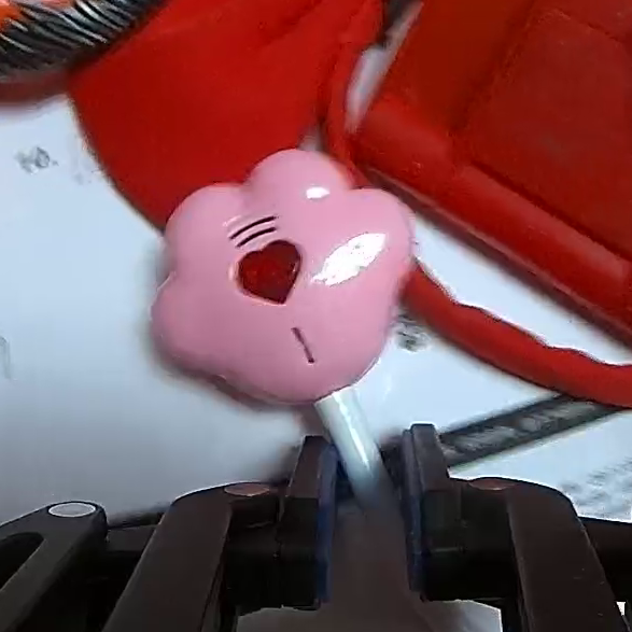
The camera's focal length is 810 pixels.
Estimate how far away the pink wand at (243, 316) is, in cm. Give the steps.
True size ≈ 4.9 cm
Endpoints: (153, 305), (388, 334)
Size in pixels = sqrt((388 - 153)^2 + (334 - 305)^2) = 237 px
Distance from the camera = focal length * true size / size in pixels = 810 * 4.9 / 237 = 16.7 cm
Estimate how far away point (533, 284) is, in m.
0.184
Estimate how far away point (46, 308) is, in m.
0.191
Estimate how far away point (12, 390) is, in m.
0.183
